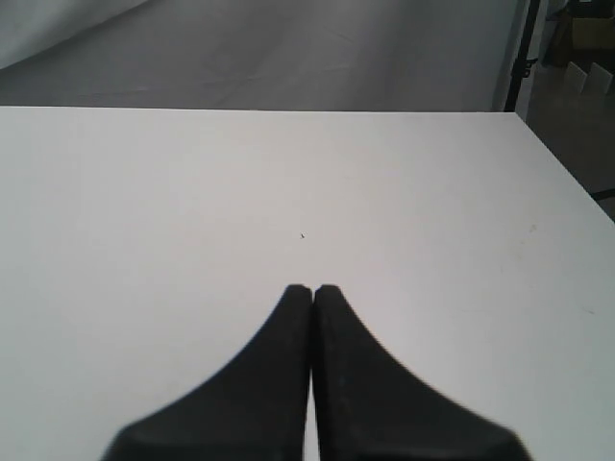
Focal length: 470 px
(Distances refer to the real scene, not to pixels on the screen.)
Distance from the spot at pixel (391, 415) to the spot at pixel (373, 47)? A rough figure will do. 857 mm
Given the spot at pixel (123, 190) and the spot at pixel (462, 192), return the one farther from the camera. the spot at pixel (462, 192)
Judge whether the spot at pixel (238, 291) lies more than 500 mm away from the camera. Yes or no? no
